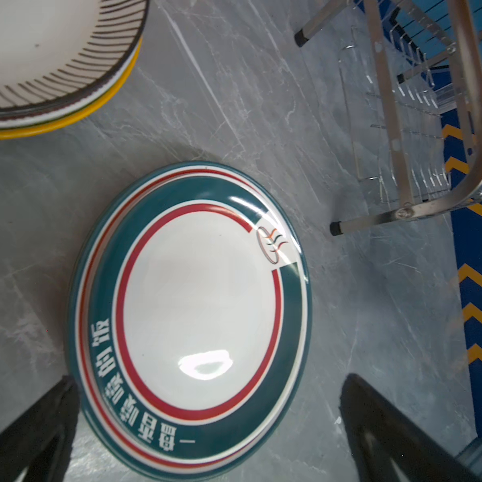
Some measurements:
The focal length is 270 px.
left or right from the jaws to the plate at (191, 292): Left.
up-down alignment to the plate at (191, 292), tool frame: Down by 3.5 centimeters.
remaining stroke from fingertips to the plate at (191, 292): 9.6 centimeters.
